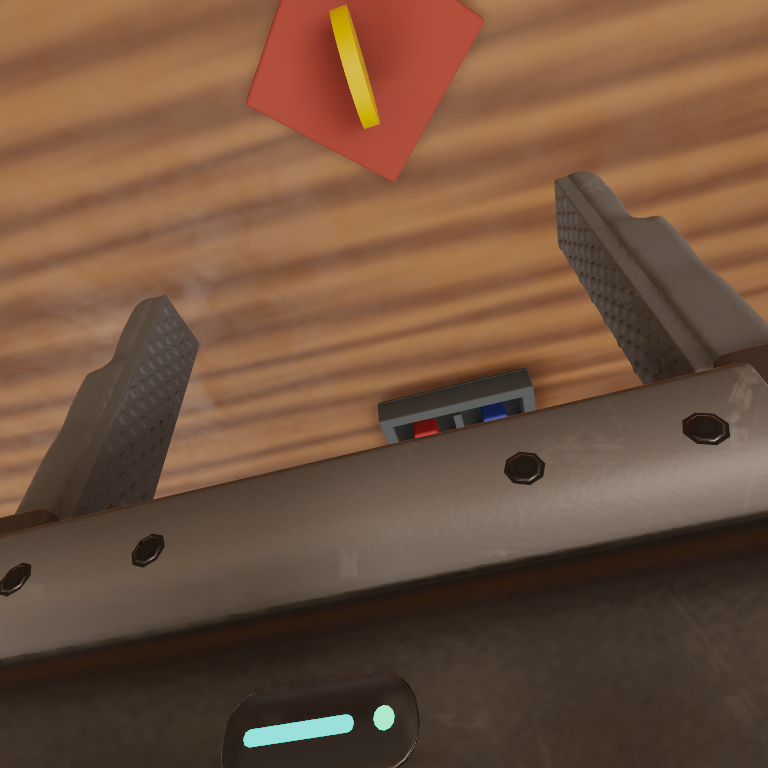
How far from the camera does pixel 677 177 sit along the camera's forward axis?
0.39m

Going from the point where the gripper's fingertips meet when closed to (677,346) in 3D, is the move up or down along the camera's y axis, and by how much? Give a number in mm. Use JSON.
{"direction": "down", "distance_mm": 27}

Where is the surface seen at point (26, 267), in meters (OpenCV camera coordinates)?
(-0.277, -0.090, 0.408)

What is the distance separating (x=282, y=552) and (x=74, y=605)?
0.094 feet

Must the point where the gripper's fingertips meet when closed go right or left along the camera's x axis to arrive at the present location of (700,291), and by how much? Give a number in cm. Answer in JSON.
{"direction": "right", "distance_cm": 6.3}

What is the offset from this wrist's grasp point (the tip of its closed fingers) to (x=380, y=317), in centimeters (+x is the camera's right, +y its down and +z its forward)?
(0.4, -2.5, 30.8)

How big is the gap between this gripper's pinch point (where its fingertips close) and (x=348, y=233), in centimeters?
26.6

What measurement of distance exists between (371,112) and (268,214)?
12.9cm

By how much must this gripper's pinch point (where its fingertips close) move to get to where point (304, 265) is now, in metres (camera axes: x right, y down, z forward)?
(-0.056, -0.062, 0.269)

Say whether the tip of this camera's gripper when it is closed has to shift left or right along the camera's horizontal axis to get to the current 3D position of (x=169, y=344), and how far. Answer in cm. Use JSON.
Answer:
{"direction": "left", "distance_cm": 5.3}

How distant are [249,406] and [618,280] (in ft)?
1.50

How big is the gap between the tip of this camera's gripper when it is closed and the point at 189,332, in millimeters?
56

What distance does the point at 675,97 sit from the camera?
350 mm

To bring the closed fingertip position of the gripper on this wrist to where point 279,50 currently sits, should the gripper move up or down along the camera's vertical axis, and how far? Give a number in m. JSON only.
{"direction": "up", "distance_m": 0.166}

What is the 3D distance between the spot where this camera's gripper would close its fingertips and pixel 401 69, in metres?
0.24

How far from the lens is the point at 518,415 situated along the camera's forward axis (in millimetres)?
69

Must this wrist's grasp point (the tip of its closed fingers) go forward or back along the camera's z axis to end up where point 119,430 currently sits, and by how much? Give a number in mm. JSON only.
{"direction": "back", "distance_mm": 33}

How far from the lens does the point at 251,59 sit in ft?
1.05

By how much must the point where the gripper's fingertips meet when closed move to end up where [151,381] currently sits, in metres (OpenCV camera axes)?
(-0.052, 0.032, -0.017)

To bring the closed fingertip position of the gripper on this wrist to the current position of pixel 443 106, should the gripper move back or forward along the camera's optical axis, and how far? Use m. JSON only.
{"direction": "forward", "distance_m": 0.195}
